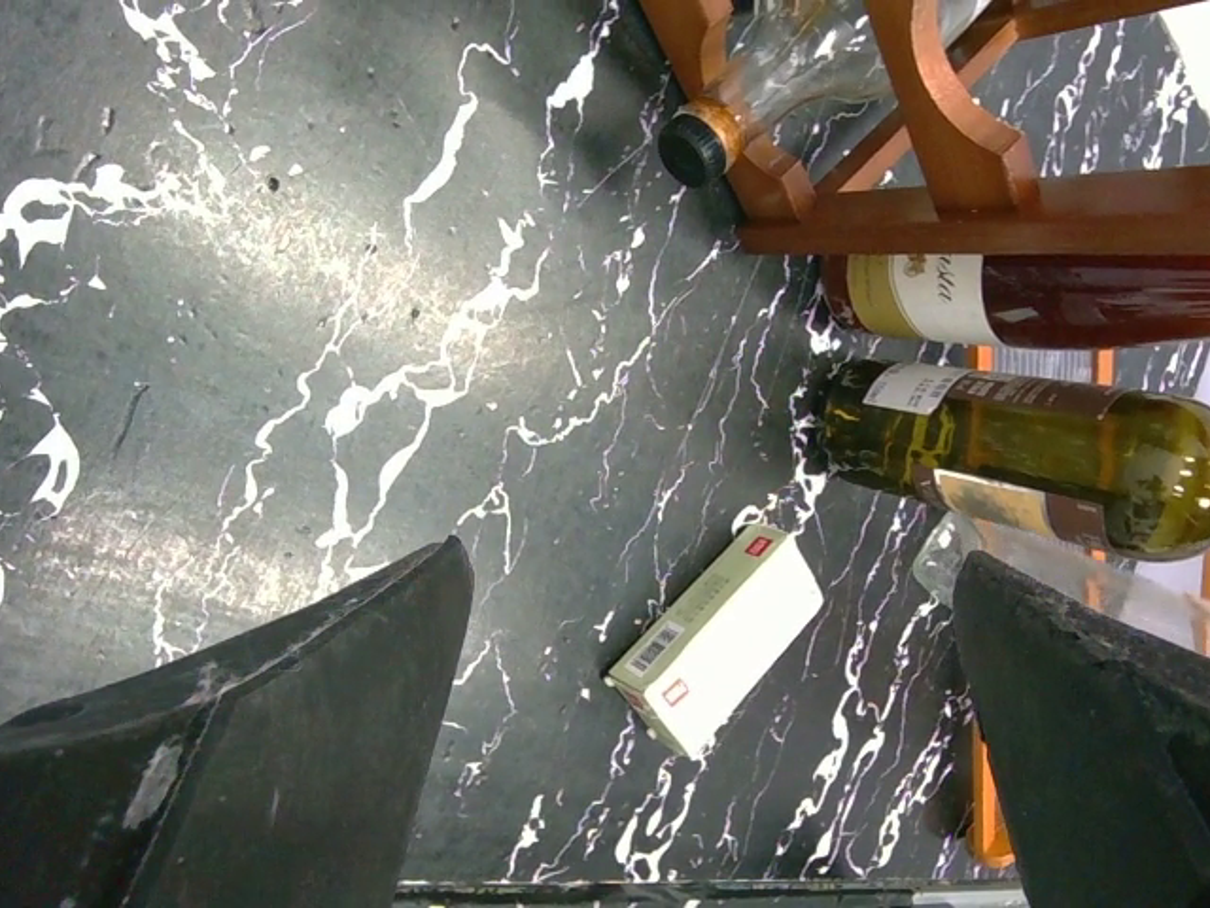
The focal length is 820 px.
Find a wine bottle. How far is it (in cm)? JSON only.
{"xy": [1120, 471], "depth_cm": 33.7}
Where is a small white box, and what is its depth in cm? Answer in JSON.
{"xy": [685, 676], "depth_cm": 39.2}
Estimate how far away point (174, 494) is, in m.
0.274
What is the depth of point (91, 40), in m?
0.239
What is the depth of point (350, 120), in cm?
28.8
